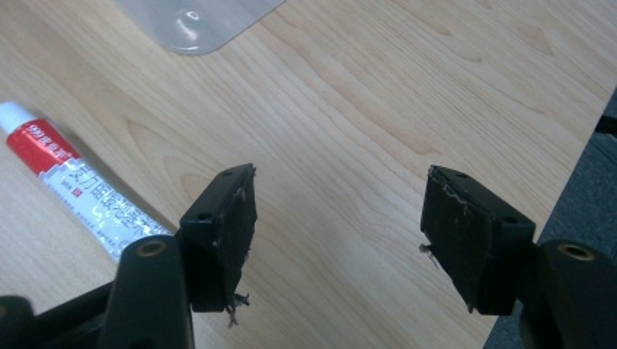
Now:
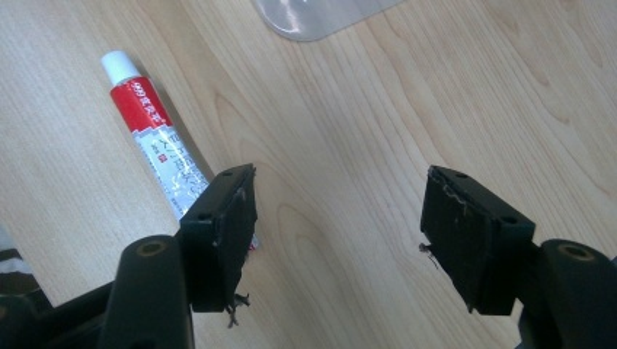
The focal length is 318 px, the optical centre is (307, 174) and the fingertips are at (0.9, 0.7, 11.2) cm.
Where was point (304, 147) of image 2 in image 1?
[232, 148]
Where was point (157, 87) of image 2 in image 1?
[62, 129]
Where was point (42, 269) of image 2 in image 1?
out of view
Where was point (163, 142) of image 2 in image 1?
[74, 176]
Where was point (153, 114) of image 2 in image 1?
[57, 150]
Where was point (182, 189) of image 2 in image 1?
[106, 218]
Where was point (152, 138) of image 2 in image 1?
[61, 175]
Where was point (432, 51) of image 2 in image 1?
[332, 32]
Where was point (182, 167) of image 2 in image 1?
[101, 196]
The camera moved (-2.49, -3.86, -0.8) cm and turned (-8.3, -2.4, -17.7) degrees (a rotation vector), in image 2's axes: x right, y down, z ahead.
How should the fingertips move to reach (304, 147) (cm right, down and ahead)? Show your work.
Same point in image 1: (232, 148)
Lens distortion: small
Without the rotation = (232, 148) rotated by (8.3, 2.4, 17.7) degrees = (263, 82)
Parallax in y = 82 - 147 = -65 px
Pixels from centre = 82 - 174 = -92 px
Depth = (focal length * move down - pixels from centre * move ahead) / parallax = (318 * (-3.86) - (-92) * (-0.8)) / (-65) = (-1227.48 - 73.6) / (-65) = -1301.08 / (-65) = 20.0 cm
Right of the camera = (x - centre x) * depth / focal length = (304 - 307) * 20.0 / 318 = -0.2 cm
Down from the camera = (y - centre y) * depth / focal length = (147 - 174) * 20.0 / 318 = -1.7 cm
From the fingertips = (right, down, depth) - fingertips = (-0.2, -1.7, 20.0) - (0.9, 0.7, 11.2) = (-1.1, -2.4, 8.8) cm
Would the fingertips close on that exact spot? no
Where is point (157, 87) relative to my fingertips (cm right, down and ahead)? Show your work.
Same point in image 1: (62, 129)
Lens distortion: small
Without the rotation = (62, 129) rotated by (8.3, 2.4, 17.7) degrees = (104, 11)
Parallax in y = 11 - 87 = -76 px
Pixels from centre = 11 - 174 = -163 px
Depth = (focal length * move down - pixels from centre * move ahead) / parallax = (318 * (-3.86) - (-163) * (-0.8)) / (-76) = (-1227.48 - 130.4) / (-76) = -1357.88 / (-76) = 17.9 cm
Right of the camera = (x - centre x) * depth / focal length = (157 - 307) * 17.9 / 318 = -8.4 cm
Down from the camera = (y - centre y) * depth / focal length = (87 - 174) * 17.9 / 318 = -4.9 cm
From the fingertips = (right, down, depth) - fingertips = (-8.4, -4.9, 17.9) - (0.9, 0.7, 11.2) = (-9.3, -5.6, 6.7) cm
Would the fingertips close on that exact spot? no
